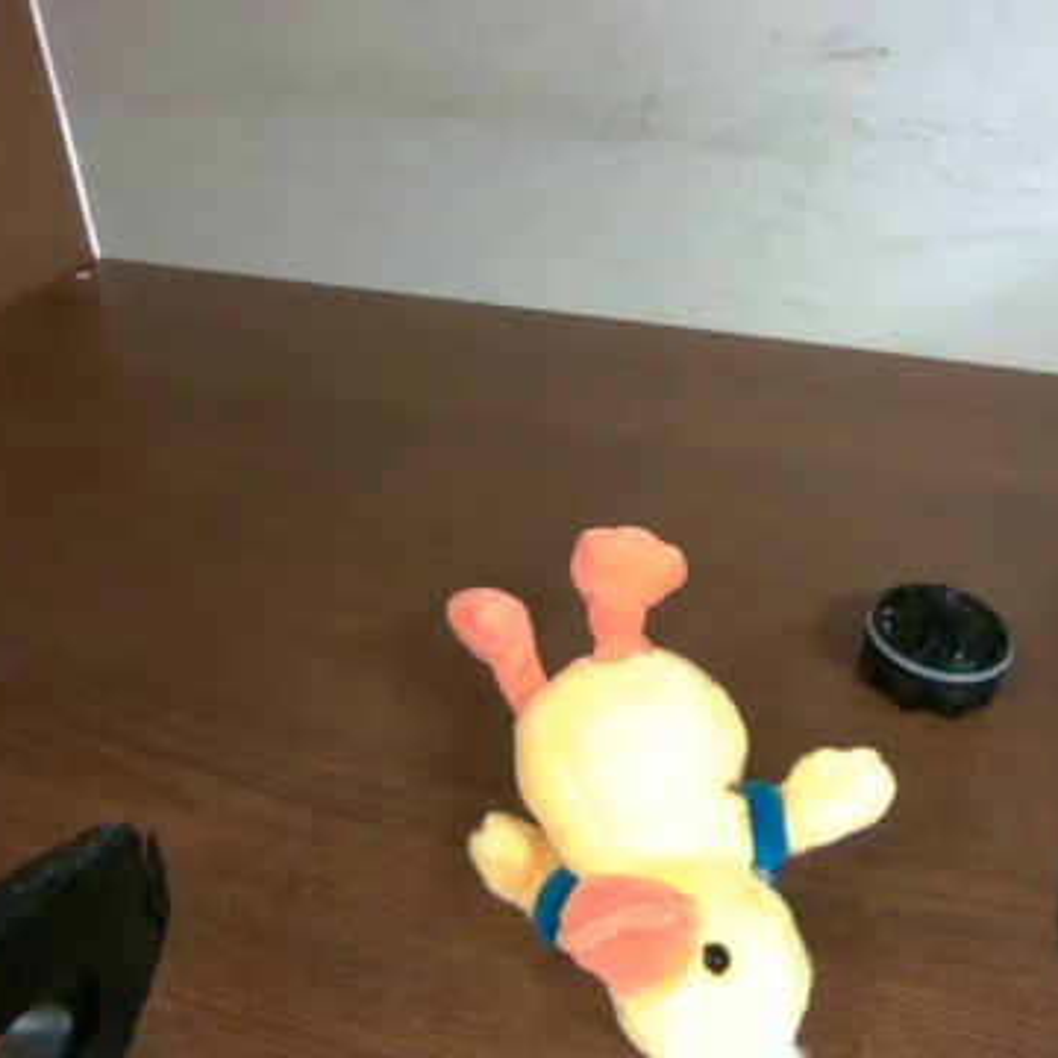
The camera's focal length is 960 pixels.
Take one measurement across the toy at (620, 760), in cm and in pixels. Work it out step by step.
Real size ≈ 13.5 cm
Edges: (457, 595), (803, 946)
Size in pixels = √((803 - 457)² + (946 - 595)²) = 493 px
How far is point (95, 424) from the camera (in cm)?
50.0
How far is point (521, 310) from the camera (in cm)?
64.6
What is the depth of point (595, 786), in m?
0.245
